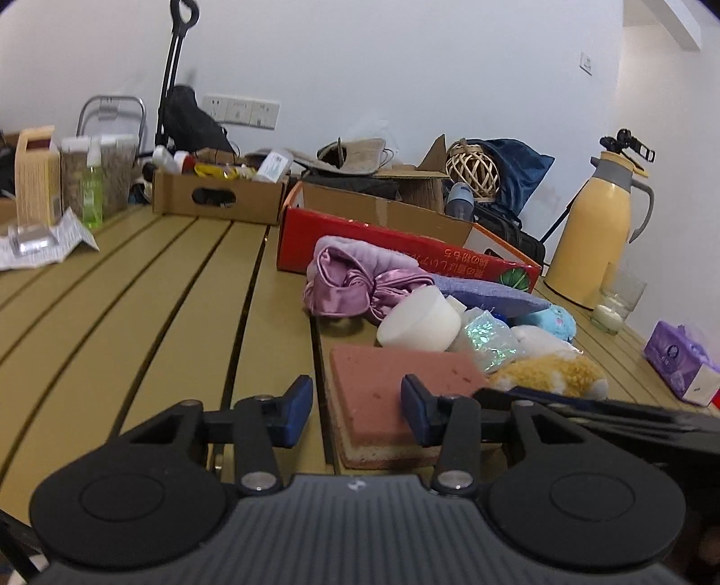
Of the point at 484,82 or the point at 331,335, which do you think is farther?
the point at 484,82

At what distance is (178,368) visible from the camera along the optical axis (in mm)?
191

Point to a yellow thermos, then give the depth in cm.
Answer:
(594, 230), 49.8 cm

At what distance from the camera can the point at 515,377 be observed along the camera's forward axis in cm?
19.6

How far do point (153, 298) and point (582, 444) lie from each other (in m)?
0.299

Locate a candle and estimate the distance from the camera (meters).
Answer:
(614, 299), 0.443 meters

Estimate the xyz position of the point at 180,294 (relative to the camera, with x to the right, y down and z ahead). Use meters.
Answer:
(-0.157, -0.006, 0.267)

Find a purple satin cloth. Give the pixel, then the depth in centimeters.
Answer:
[351, 279], 27.1 centimeters

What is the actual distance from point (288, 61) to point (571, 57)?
115.9cm

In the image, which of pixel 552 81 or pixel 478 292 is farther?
pixel 552 81

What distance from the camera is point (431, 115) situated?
1001mm

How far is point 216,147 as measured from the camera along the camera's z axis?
749mm

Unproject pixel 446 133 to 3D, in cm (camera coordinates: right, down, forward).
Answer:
(30.3, -57.8, 103.5)

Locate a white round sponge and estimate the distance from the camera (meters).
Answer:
(419,320), 0.226 meters

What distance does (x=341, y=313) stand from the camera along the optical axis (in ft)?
0.815

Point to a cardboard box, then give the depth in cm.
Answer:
[216, 196], 46.6 cm

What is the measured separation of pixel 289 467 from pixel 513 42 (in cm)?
143.0

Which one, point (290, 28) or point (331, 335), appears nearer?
point (331, 335)

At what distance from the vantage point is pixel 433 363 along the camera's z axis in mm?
200

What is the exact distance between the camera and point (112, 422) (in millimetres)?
136

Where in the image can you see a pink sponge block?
[396,387]

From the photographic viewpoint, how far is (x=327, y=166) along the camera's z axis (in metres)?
0.642

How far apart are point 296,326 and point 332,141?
90.7 cm
